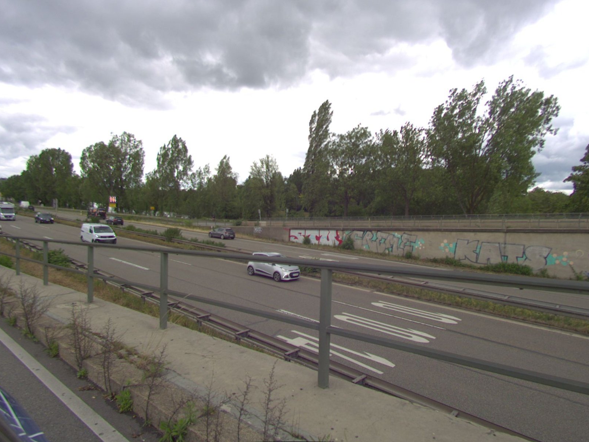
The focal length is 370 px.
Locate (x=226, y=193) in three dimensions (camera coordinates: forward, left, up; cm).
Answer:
(7710, 1414, 551)

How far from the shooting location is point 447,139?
45.7 meters

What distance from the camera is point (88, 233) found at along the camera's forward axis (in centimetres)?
3506

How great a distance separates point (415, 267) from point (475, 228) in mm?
10242

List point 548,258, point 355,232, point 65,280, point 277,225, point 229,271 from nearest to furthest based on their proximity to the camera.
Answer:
1. point 65,280
2. point 229,271
3. point 548,258
4. point 355,232
5. point 277,225

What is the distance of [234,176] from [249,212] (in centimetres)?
1038

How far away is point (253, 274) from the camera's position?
2312 cm

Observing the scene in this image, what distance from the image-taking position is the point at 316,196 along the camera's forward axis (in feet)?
196

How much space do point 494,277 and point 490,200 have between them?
15.3 m

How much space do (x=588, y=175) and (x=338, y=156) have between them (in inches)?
1024

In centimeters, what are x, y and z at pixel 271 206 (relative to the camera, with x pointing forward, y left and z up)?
(6869, 424, 260)

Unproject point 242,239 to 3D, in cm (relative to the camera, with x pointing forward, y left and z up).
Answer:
(4598, 648, -221)

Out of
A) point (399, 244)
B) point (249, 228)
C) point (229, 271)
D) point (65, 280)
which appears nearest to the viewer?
point (65, 280)

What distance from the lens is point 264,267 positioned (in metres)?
22.9

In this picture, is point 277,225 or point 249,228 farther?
point 249,228

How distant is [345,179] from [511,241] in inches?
844

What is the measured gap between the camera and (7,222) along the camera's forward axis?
6089cm

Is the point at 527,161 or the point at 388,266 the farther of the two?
the point at 527,161

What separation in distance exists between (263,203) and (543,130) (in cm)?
4403

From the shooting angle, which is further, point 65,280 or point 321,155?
point 321,155

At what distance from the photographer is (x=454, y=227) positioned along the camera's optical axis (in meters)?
38.6

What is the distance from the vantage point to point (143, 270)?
23611 mm

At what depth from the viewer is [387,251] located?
36.7 meters
